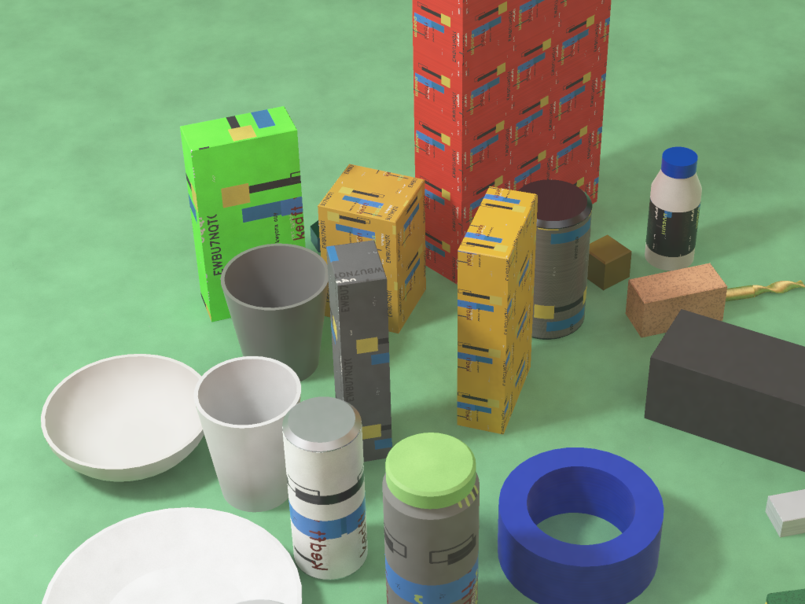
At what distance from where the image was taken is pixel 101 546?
1.12 meters

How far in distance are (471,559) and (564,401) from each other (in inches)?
10.34

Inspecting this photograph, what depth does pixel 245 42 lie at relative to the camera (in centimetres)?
172.3

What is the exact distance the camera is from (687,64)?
1669 mm

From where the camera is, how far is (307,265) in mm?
1283

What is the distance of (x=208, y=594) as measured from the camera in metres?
1.11

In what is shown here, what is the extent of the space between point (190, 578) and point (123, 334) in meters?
0.29

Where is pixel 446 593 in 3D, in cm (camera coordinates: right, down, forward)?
(2.8, 19.0, 103.3)

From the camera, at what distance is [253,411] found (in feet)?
3.90

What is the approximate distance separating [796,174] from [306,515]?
667mm

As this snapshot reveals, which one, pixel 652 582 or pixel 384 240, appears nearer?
pixel 652 582

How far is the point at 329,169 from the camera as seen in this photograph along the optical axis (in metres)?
1.53

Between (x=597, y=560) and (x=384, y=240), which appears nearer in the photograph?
(x=597, y=560)

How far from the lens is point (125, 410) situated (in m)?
1.26

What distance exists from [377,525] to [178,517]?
0.14 meters

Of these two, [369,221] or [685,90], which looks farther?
[685,90]

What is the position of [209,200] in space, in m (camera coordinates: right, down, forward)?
(-0.155, -0.081, 1.274)
